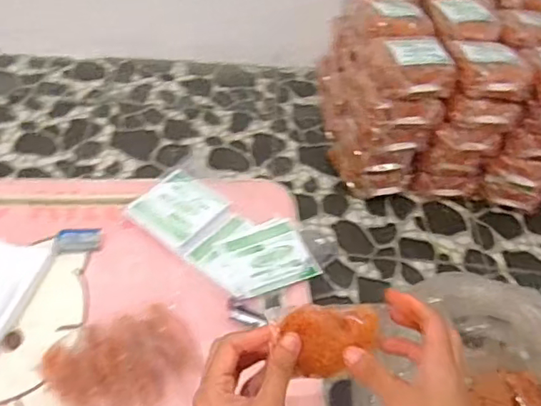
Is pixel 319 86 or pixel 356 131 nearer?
pixel 356 131

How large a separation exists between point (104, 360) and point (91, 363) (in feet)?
0.038

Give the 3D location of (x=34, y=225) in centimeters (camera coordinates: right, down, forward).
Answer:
(-28.6, 2.7, 68.0)

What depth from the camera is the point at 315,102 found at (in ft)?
4.271

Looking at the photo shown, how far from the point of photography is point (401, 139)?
102.5cm

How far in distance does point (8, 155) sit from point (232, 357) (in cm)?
90.4

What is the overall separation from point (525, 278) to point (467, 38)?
1.445 ft

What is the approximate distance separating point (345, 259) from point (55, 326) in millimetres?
545

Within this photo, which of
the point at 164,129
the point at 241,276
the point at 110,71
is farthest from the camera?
the point at 110,71

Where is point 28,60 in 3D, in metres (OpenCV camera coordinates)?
(-0.565, -0.333, 1.308)

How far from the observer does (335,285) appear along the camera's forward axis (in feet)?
3.106

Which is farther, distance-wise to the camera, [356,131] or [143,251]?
[356,131]

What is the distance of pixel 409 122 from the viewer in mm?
982

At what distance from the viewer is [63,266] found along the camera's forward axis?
64.4cm

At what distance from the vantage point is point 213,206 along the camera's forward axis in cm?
70.8

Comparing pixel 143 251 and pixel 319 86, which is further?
pixel 319 86

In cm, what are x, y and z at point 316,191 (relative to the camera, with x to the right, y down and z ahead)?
(9.0, -2.3, 110.5)

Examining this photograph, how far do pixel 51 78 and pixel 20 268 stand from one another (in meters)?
0.765

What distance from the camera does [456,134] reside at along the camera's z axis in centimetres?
100.6

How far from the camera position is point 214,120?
4.003 feet

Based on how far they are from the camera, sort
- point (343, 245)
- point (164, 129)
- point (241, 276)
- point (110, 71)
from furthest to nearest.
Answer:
point (110, 71)
point (164, 129)
point (343, 245)
point (241, 276)

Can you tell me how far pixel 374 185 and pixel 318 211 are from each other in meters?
0.118

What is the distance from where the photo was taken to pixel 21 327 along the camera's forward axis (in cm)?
59.2
